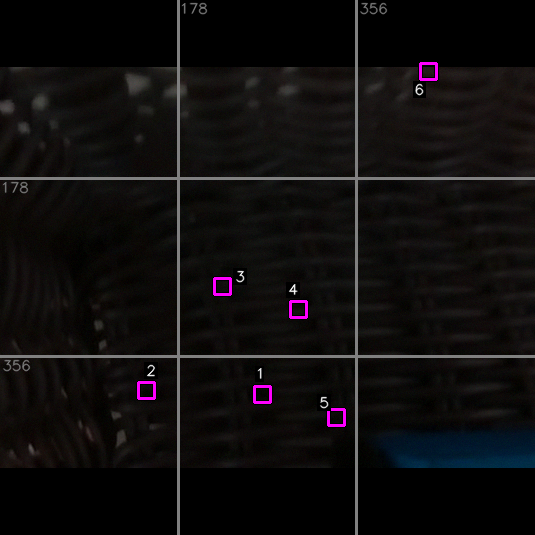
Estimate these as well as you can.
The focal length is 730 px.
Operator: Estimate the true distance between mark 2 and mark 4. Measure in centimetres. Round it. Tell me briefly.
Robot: Somewhere around 4 cm.
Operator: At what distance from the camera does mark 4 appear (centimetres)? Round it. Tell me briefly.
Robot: 16 cm from the camera.
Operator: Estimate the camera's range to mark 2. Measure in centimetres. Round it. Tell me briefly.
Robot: The depth is 15 cm.
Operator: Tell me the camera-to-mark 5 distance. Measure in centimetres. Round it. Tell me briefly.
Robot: Its depth is about 16 cm.
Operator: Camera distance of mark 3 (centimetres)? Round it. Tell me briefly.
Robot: 16 cm.
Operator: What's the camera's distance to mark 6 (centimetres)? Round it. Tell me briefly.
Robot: 14 cm or so.
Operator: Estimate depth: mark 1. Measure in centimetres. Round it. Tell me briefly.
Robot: 16 cm from the camera.
